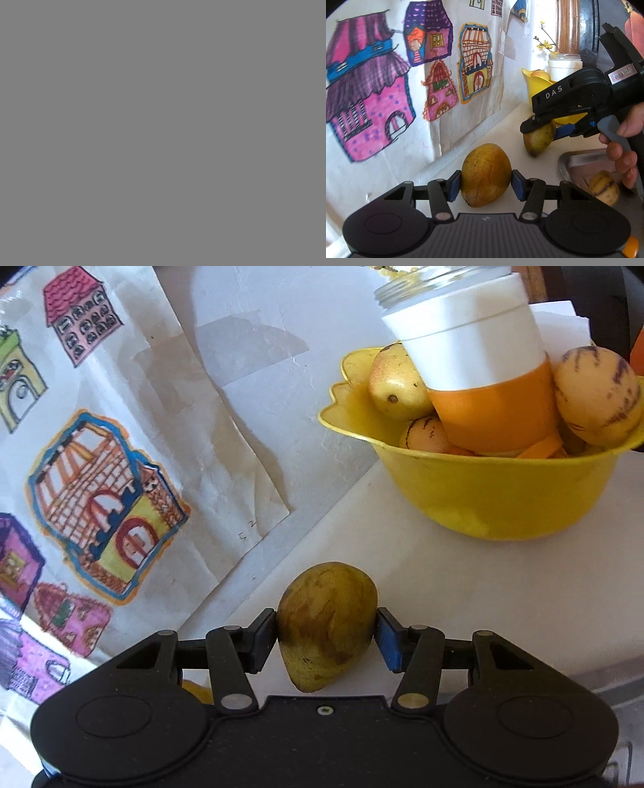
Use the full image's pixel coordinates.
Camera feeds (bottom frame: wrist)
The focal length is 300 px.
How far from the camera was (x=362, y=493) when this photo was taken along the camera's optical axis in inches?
10.02

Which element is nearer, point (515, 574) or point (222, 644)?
point (222, 644)

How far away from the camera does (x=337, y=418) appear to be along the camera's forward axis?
0.159 metres

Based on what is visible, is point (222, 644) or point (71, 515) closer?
point (222, 644)

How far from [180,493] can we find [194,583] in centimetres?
6.5

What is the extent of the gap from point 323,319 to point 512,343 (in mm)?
141

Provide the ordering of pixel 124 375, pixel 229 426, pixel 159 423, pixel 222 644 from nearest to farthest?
1. pixel 222 644
2. pixel 124 375
3. pixel 159 423
4. pixel 229 426

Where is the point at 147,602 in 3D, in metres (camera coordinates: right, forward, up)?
(-0.118, 0.173, -0.039)

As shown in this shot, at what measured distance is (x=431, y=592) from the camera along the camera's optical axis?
0.178 m

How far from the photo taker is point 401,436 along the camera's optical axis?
0.207 metres

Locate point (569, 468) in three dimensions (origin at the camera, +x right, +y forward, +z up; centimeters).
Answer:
(8.8, 8.0, 2.7)

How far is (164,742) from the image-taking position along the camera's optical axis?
1.59 inches

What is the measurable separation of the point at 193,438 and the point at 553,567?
0.770 ft

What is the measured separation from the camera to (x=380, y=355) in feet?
0.593

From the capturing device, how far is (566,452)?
13.0 centimetres

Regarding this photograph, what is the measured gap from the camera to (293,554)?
24.4 centimetres

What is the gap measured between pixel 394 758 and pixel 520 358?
15.9cm

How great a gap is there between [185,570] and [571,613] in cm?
24.6

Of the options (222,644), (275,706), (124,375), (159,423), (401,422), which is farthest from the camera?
(401,422)

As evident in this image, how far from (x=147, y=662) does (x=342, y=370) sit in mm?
217

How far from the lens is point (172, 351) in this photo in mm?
128

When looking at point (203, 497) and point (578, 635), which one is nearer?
point (578, 635)

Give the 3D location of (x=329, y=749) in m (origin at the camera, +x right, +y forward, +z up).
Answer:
(0.001, 0.045, -0.037)
